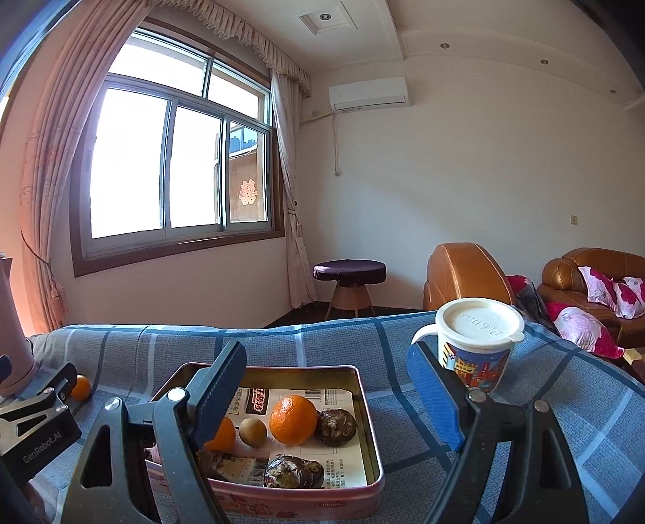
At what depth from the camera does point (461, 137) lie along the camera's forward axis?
181.8 centimetres

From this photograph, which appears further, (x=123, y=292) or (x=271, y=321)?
(x=271, y=321)

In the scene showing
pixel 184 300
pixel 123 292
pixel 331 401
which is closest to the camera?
pixel 331 401

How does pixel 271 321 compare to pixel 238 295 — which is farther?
pixel 271 321

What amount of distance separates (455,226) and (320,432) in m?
2.307

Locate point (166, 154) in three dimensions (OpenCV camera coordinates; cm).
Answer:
(-95.4, -74.1, 113.3)

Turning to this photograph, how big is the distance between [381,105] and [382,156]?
0.579m

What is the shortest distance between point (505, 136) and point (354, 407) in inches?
106.02

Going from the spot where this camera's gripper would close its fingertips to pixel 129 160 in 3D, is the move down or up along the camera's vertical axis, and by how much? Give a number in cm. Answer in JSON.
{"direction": "up", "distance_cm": 68.4}

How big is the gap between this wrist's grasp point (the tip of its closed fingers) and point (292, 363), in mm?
168

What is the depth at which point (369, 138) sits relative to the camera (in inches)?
84.50

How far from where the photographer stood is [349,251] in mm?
2473

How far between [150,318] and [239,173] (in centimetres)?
135.2

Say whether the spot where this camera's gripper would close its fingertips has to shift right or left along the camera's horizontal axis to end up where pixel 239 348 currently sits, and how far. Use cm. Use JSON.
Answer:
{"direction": "left", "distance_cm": 4.0}

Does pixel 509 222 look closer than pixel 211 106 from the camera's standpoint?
No

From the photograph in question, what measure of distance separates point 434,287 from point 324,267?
876mm

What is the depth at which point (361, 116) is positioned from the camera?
211.2 cm

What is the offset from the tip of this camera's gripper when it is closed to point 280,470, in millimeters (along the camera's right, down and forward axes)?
(-32, 97, 2)

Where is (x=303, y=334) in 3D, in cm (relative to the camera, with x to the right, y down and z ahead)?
(-2.7, 7.2, 30.7)

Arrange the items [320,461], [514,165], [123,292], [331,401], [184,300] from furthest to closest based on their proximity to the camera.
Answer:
1. [514,165]
2. [184,300]
3. [123,292]
4. [331,401]
5. [320,461]

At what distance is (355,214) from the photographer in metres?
2.375

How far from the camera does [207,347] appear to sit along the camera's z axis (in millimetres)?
284

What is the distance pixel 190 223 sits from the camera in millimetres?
1448

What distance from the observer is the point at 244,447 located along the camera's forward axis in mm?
181

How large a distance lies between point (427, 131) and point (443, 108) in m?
0.332

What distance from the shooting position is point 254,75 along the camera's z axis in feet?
5.222

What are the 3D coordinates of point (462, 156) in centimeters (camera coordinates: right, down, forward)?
(129.6, -114.0, 186.3)
